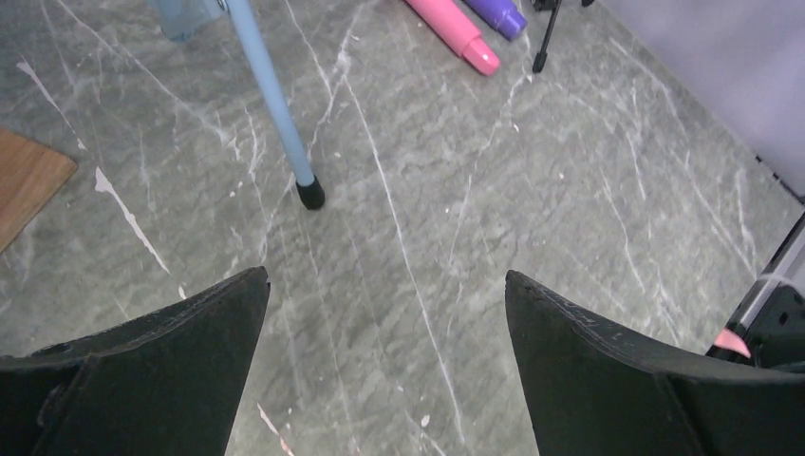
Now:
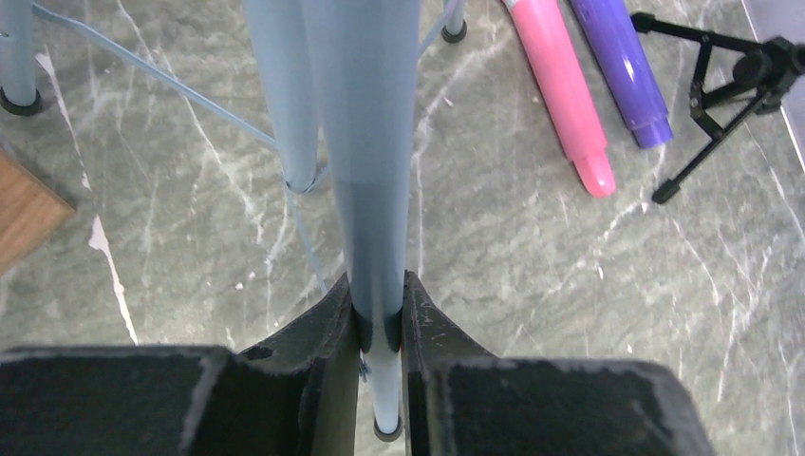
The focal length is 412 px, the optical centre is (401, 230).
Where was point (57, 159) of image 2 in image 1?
[52, 132]
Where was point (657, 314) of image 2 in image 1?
[571, 147]
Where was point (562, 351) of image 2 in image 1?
[510, 188]
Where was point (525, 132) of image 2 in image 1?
[420, 47]
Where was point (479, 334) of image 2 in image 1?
[439, 189]
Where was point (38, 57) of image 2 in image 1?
[18, 65]
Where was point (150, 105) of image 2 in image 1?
[121, 82]
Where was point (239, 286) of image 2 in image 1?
[232, 194]
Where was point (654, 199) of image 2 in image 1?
[534, 71]
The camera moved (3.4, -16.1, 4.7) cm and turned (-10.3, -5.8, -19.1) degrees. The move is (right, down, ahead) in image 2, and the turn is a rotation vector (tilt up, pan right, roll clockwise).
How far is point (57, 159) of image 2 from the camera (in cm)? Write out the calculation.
Match in image 1: (52, 132)
Lens distortion: small
Without the rotation = (52, 132) rotated by (10.3, 5.8, 19.1) degrees = (155, -45)
Parallax in y = -45 - 159 = -204 px
Pixels from centre = -45 - 230 = -275 px
Depth = (focal length · move down - pixels from centre · move ahead) / parallax = (412 · (-16.1) - (-275) · 4.7) / (-204) = (-6633.2 - (-1292.5)) / (-204) = -5340.7 / (-204) = 26.2 cm
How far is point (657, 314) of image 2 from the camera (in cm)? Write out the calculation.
Match in image 1: (571, 147)
Lens distortion: small
Without the rotation = (571, 147) rotated by (10.3, 5.8, 19.1) degrees = (663, 136)
Parallax in y = 136 - 314 = -178 px
Pixels from centre = 136 - 230 = -94 px
Depth = (focal length · move down - pixels from centre · move ahead) / parallax = (412 · (-16.1) - (-94) · 4.7) / (-178) = (-6633.2 - (-441.8)) / (-178) = -6191.4 / (-178) = 34.8 cm
